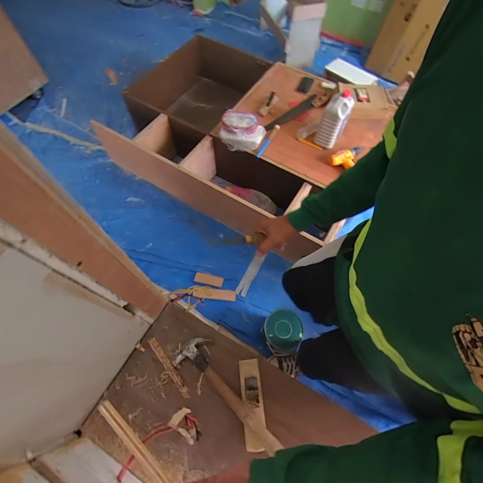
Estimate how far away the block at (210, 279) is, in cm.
147.4
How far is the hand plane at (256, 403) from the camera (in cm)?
64.0
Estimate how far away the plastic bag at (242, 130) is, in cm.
143.3
